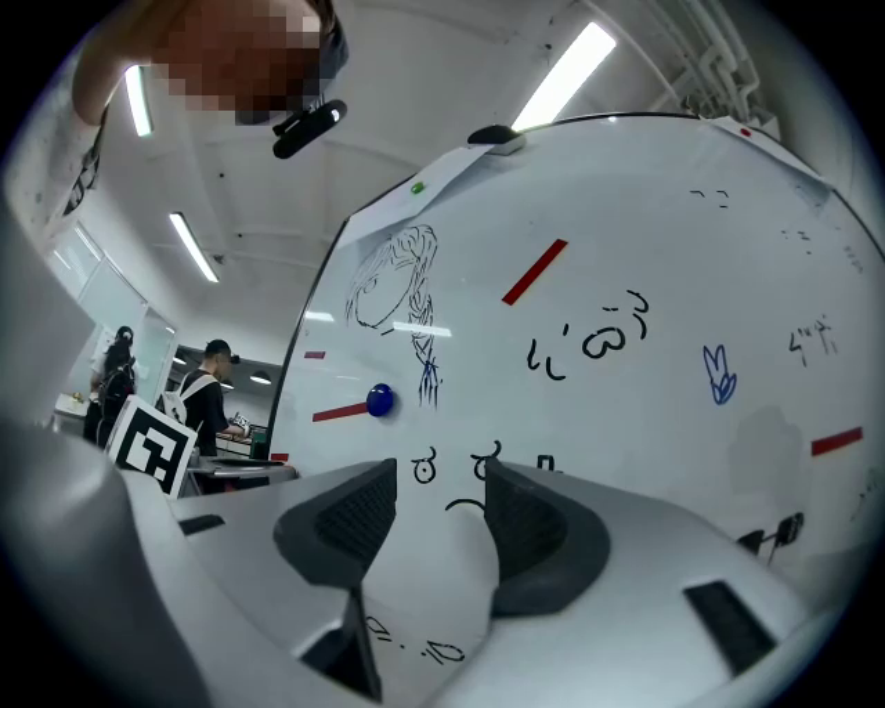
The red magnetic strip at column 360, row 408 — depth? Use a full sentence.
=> The red magnetic strip at column 360, row 408 is at a depth of 0.191 m.
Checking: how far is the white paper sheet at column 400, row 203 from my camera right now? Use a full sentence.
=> Along the camera's viewing axis, the white paper sheet at column 400, row 203 is 0.348 m out.
